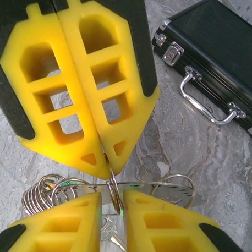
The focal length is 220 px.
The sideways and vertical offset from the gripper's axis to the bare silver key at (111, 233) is 0.0 in to the left and 5.6 in down.
